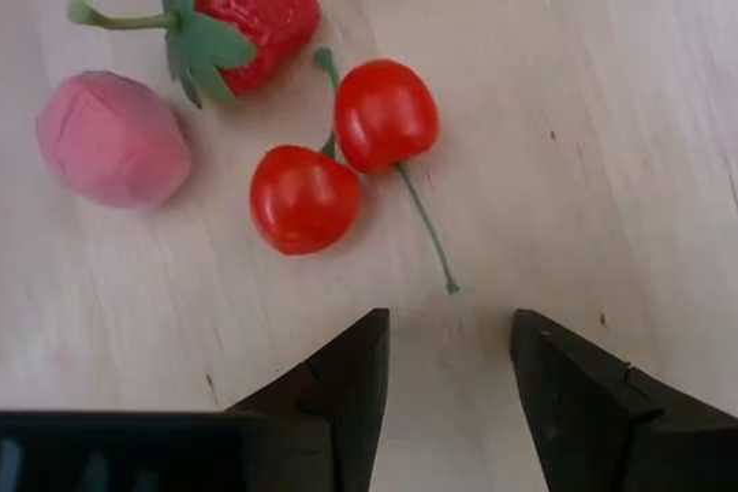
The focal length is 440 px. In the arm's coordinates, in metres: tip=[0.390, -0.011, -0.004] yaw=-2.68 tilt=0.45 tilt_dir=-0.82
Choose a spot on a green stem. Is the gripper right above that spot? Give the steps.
Green stem: pixel (454, 287)
Where the gripper would land: (455, 327)
Gap right in the picture: about 0.000 m
Gap up in the picture: about 0.010 m
Picture right, in the arm's axes = (cos(yaw), sin(yaw)) = (cos(-2.68), sin(-2.68)) = (-0.895, -0.445)
Picture up, in the arm's axes = (-sin(yaw), cos(yaw)) = (0.445, -0.895)
Move = gap right * picture right + gap up * picture up = 0.000 * (-0.895, -0.445) + 0.010 * (0.445, -0.895) = (0.004, -0.009) m
Goal = tip + move = (0.390, -0.011) + (0.004, -0.009) = (0.394, -0.020) m
Length of the move = sqrt(0.004^2 + (-0.009)^2) = 0.010 m
Lined up (within 0.02 m)? 0.010 < 0.02, so yes
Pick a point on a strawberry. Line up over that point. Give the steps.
Strawberry: pixel (233, 38)
Where the gripper would land: (455, 327)
Gap right in the picture: about -0.046 m
Gap up in the picture: about 0.063 m
Picture right, in the arm's axes = (cos(yaw), sin(yaw)) = (cos(-2.68), sin(-2.68)) = (-0.895, -0.445)
Picture up, in the arm's axes = (-sin(yaw), cos(yaw)) = (0.445, -0.895)
Move = gap right * picture right + gap up * picture up = -0.046 * (-0.895, -0.445) + 0.063 * (0.445, -0.895) = (0.069, -0.036) m
Goal = tip + move = (0.390, -0.011) + (0.069, -0.036) = (0.459, -0.047) m
Length of the move = sqrt(0.069^2 + (-0.036)^2) = 0.078 m
Lined up to begin with (within 0.02 m)? 0.078 >= 0.02, so no
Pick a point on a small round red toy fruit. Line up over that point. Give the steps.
Small round red toy fruit: pixel (387, 123)
Where the gripper would land: (455, 327)
Gap right in the picture: about -0.013 m
Gap up in the picture: about 0.044 m
Picture right, in the arm's axes = (cos(yaw), sin(yaw)) = (cos(-2.68), sin(-2.68)) = (-0.895, -0.445)
Picture up, in the arm's axes = (-sin(yaw), cos(yaw)) = (0.445, -0.895)
Move = gap right * picture right + gap up * picture up = -0.013 * (-0.895, -0.445) + 0.044 * (0.445, -0.895) = (0.031, -0.034) m
Goal = tip + move = (0.390, -0.011) + (0.031, -0.034) = (0.421, -0.045) m
Length of the move = sqrt(0.031^2 + (-0.034)^2) = 0.046 m
Lined up to begin with (within 0.02 m)? 0.046 >= 0.02, so no
